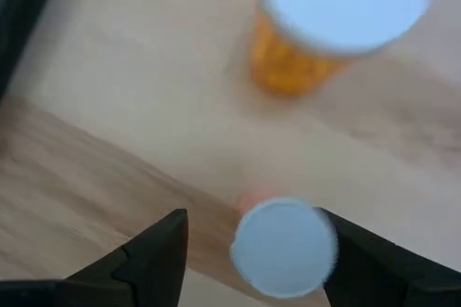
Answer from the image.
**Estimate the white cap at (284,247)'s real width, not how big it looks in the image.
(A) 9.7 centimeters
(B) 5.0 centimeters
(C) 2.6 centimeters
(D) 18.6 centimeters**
C

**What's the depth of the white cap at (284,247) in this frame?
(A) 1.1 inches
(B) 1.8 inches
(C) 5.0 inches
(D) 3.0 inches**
D

